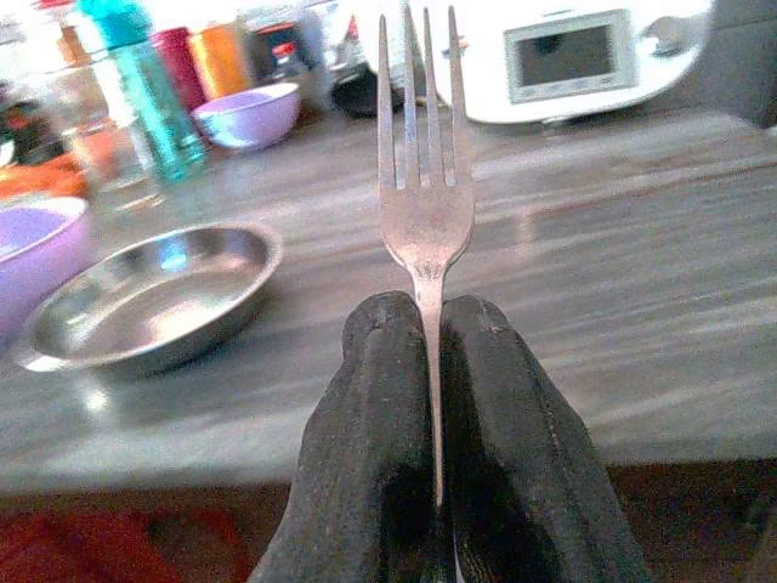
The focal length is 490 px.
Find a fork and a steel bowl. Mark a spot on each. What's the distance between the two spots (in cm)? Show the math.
Fork: at (427, 218), depth ≈ 11.4 cm
Steel bowl: at (171, 296), depth ≈ 33.0 cm
Difference in the image plane ≈ 15.7 cm
Depth difference = 33.0 − 11.4 = 21.6 cm
Total distance = √(difference in the image plane² + depth difference²) = √(15.7² + 21.6²) = 26.7 cm
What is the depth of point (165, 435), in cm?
23.4
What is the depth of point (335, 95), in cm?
70.8
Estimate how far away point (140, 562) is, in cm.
76.4
